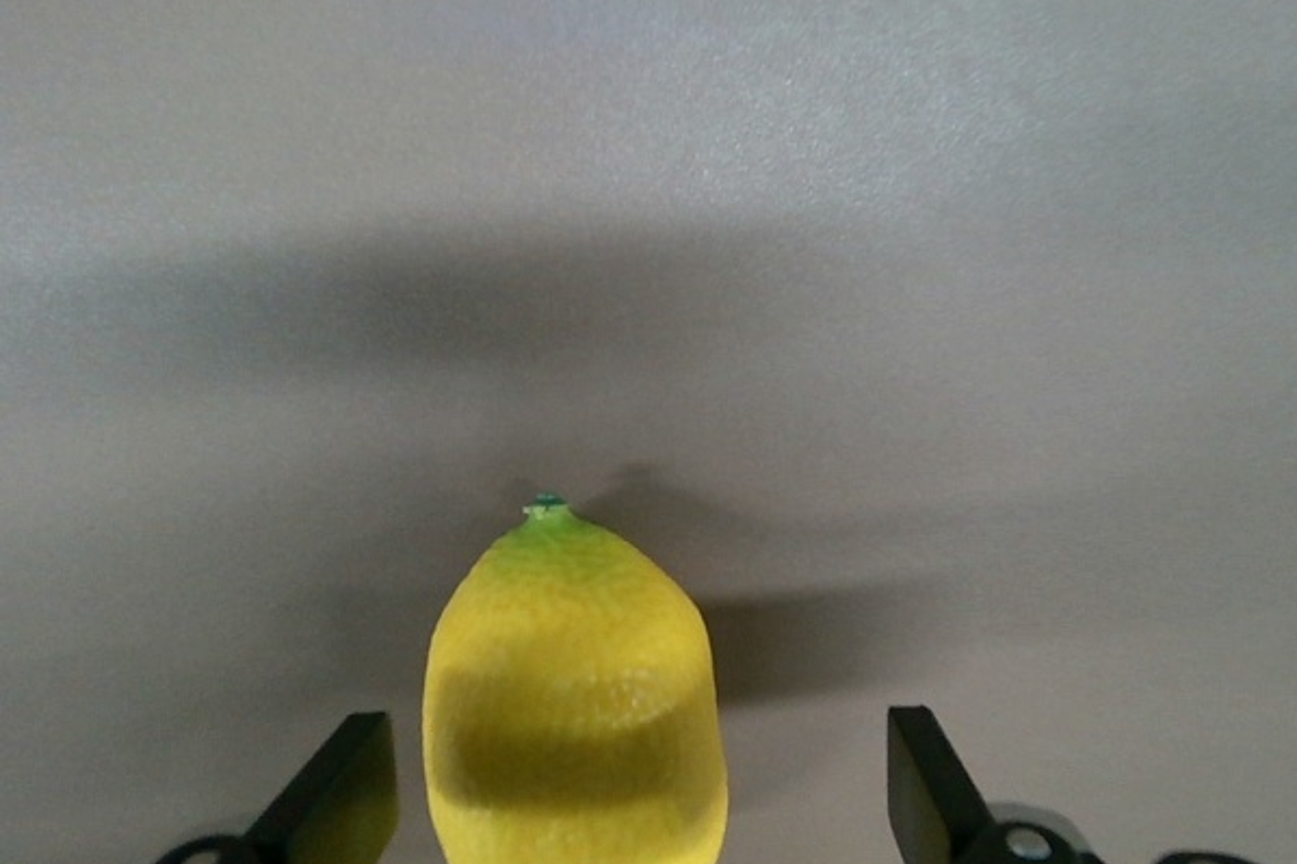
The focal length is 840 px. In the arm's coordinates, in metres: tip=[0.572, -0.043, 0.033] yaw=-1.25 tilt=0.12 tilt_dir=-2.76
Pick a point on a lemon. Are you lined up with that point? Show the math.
Lemon: at (574, 767)
Going straight down, the gripper lands at: (642, 719)
Error right in the image ≈ -0.011 m
Error up in the image ≈ 0.001 m
Image right, in the arm's axes = (cos(yaw), sin(yaw)) = (cos(-1.25), sin(-1.25)) = (0.315, -0.949)
Image up, in the arm's axes = (-sin(yaw), cos(yaw)) = (0.949, 0.315)
Move = error right × image right + error up × image up = -0.011 × (0.315, -0.949) + 0.001 × (0.949, 0.315) = (-0.003, 0.011) m
New position = tip + move = (0.572, -0.043) + (-0.003, 0.011) = (0.569, -0.032) m
Length of the move = √((-0.003)² + 0.011²) = 0.011 m
Lined up (within 0.02 m)? 0.011 < 0.02, so yes
